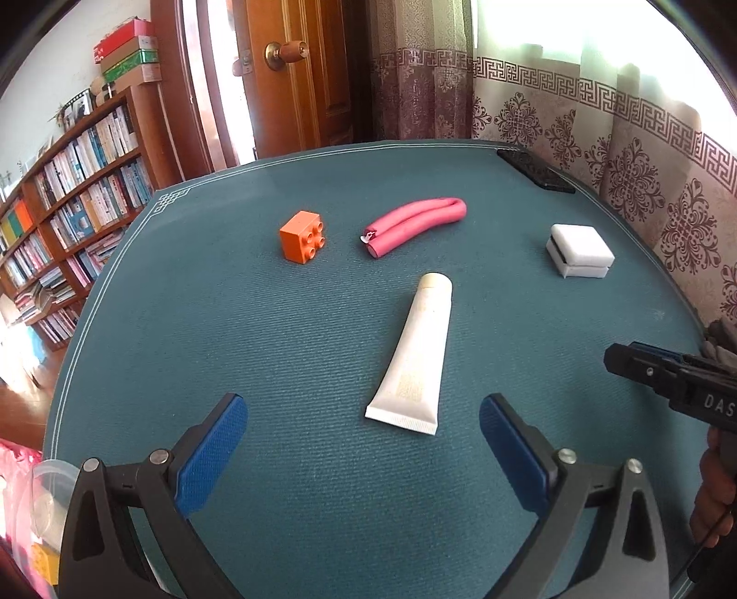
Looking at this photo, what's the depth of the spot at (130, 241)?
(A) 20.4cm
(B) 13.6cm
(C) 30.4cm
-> (C)
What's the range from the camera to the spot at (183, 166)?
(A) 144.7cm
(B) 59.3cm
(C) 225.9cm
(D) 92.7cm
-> (D)
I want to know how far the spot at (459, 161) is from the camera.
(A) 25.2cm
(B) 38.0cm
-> (B)
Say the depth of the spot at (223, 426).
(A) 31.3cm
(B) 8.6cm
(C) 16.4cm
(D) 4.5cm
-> (B)
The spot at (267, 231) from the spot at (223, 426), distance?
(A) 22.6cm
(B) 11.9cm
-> (A)
